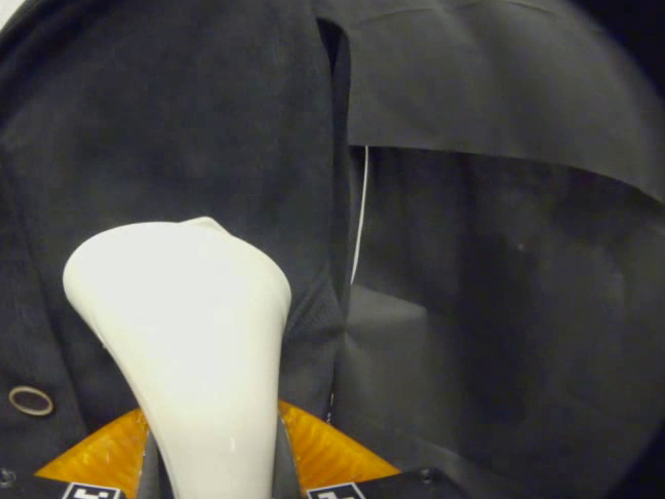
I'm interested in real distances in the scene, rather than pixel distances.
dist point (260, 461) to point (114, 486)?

2.0 inches.

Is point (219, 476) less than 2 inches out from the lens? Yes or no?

No.

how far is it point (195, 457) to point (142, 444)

0.8 inches.

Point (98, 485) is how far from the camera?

2.0 inches.

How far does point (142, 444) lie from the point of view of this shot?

3.2 inches.

